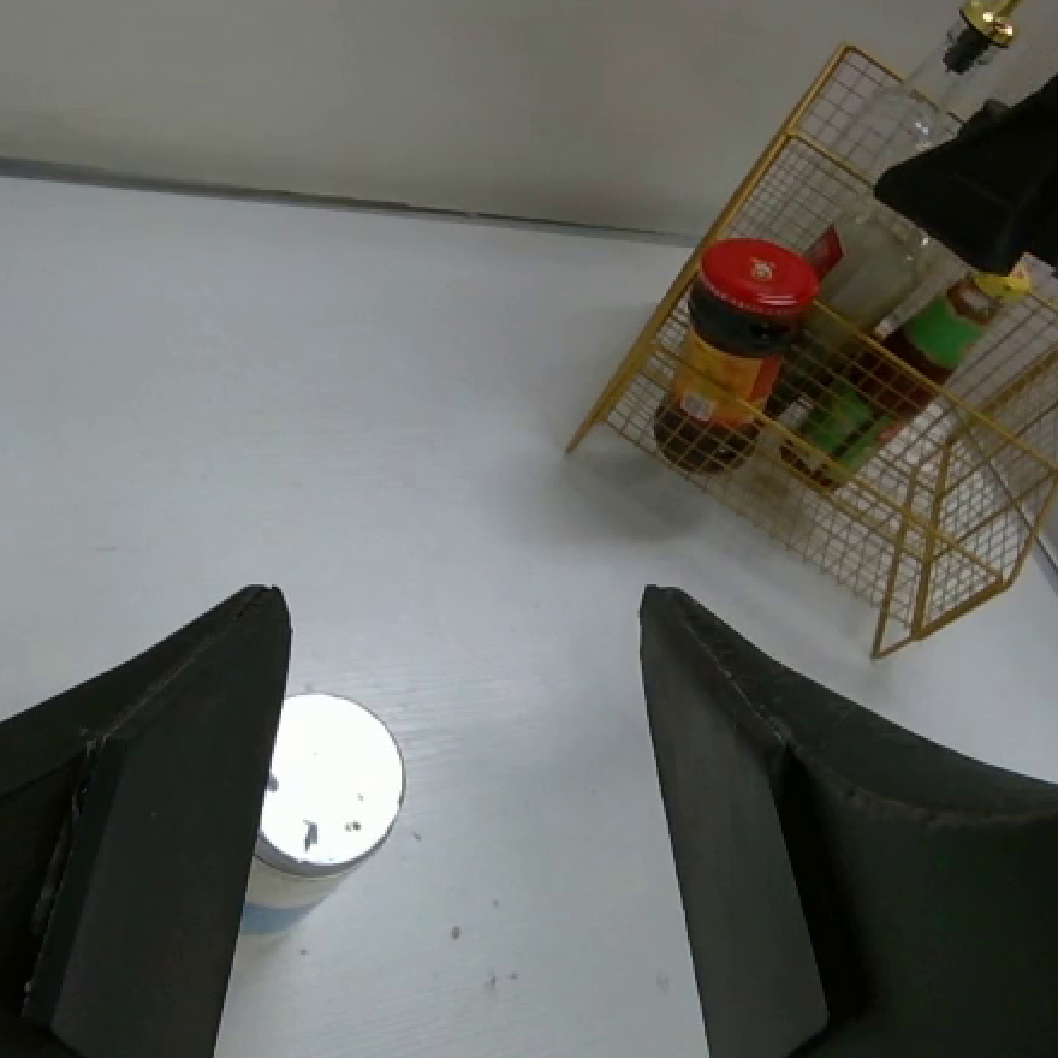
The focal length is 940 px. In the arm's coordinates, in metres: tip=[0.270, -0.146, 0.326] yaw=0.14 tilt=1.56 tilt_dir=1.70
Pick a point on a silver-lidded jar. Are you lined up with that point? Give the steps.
Silver-lidded jar: at (335, 775)
Where the gripper would land if lowered straight down: (207, 987)
Offset right in the image: about 0.014 m
Offset up in the image: about 0.035 m
Image right, in the arm's axes = (cos(yaw), sin(yaw)) = (cos(0.14), sin(0.14)) = (0.990, 0.140)
Image up, in the arm's axes = (-sin(yaw), cos(yaw)) = (-0.140, 0.990)
Move = offset right * image right + offset up * image up = 0.014 * (0.990, 0.140) + 0.035 * (-0.140, 0.990) = (0.009, 0.037) m
Goal = tip + move = (0.270, -0.146) + (0.009, 0.037) = (0.279, -0.109) m
Length of the move = sqrt(0.009^2 + 0.037^2) = 0.038 m
Lined up (within 0.02 m)? 0.038 >= 0.02, so no
